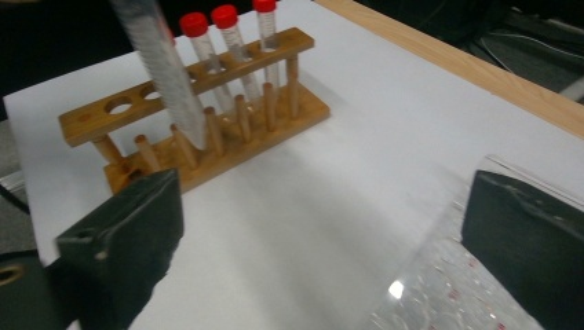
**Which of the two, the spot at pixel (530, 33) or the spot at pixel (457, 125), is further from the camera?**
The spot at pixel (530, 33).

**Tell me whether the spot at pixel (533, 182) is closer to the camera than the spot at pixel (496, 55). Return a boolean.**
True

**What's the 3D distance the spot at pixel (530, 33) to the spot at pixel (342, 279) (centimeters)?**
205.2 centimeters.

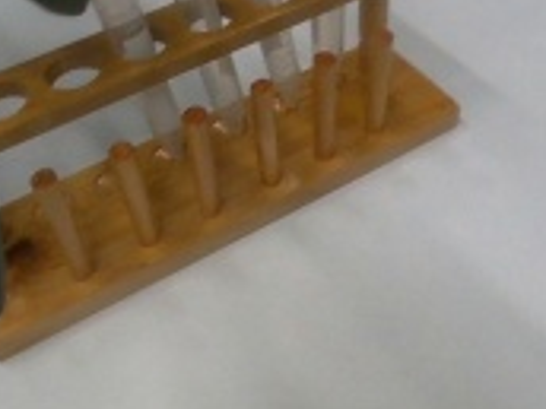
**Which of the two, the spot at pixel (484, 103) or the spot at pixel (68, 39), is further from the camera?**
The spot at pixel (68, 39).

**What's the 3D distance the spot at pixel (334, 226) to the spot at pixel (522, 150) (centimeters)?**
10.3 centimeters.

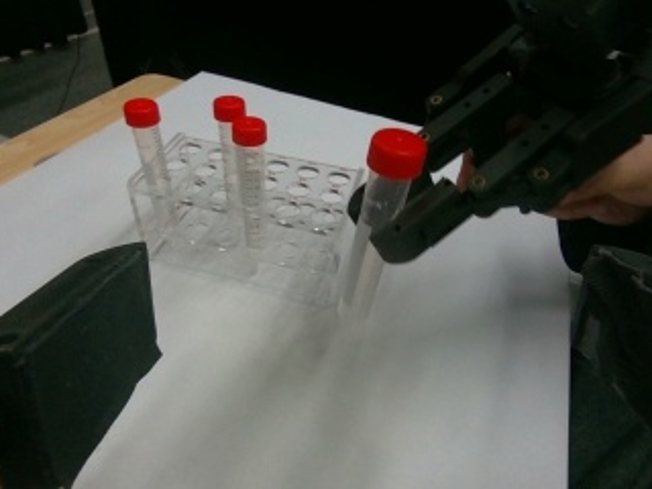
**Which of the two, the spot at pixel (227, 367) or the spot at pixel (68, 53), is further from the camera?**
The spot at pixel (68, 53).

**What's the 3D distance the spot at pixel (327, 400) to the spot at pixel (196, 231) (centimeters)?**
15.3 centimeters.

